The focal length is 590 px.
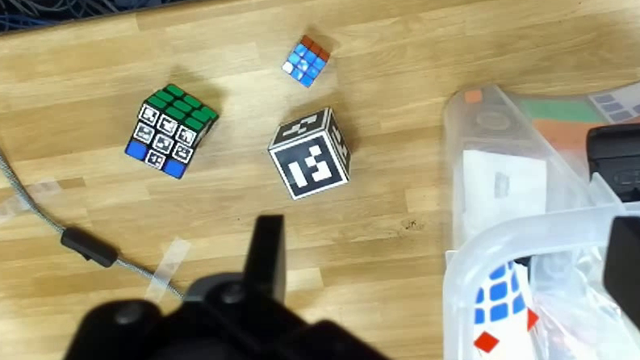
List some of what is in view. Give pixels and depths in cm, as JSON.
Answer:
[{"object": "marker cube", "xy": [310, 154], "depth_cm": 51.7}, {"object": "patterned cube", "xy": [171, 131], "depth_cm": 51.7}, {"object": "mini cube", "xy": [306, 61], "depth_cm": 51.5}]

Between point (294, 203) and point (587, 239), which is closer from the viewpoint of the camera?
point (587, 239)

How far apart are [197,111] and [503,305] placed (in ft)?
1.014

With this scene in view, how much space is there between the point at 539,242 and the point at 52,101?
0.477 meters

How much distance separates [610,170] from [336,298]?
38.1cm

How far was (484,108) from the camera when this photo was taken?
475 mm

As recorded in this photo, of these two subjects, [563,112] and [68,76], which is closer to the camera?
[563,112]

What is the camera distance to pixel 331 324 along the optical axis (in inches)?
3.83

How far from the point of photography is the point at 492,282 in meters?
0.436

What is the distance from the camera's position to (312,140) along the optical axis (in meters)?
0.510

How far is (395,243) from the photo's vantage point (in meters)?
0.613

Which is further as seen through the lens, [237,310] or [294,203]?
[294,203]

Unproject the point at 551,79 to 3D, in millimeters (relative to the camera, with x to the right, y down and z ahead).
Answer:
(208, -90, 524)

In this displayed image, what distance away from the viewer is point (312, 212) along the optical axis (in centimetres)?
60.6

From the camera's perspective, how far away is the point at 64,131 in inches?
23.22

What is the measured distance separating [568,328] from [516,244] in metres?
0.193

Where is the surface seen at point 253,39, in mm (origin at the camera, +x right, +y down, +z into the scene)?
(-60, -127, 531)

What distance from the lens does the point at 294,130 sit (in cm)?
53.0
